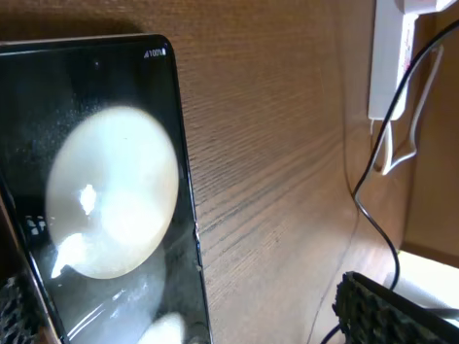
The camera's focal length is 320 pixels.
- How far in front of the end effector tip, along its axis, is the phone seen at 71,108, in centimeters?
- 1.5 centimeters
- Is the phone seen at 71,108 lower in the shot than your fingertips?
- no
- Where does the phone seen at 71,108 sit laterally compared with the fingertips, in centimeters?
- 3.3 centimeters to the left
